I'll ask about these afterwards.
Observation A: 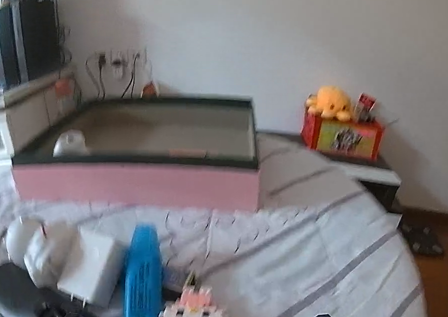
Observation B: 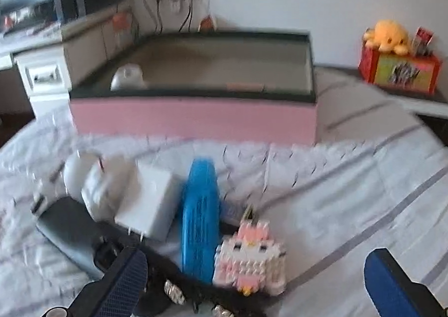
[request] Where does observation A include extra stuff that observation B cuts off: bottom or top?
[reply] top
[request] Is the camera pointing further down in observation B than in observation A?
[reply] yes
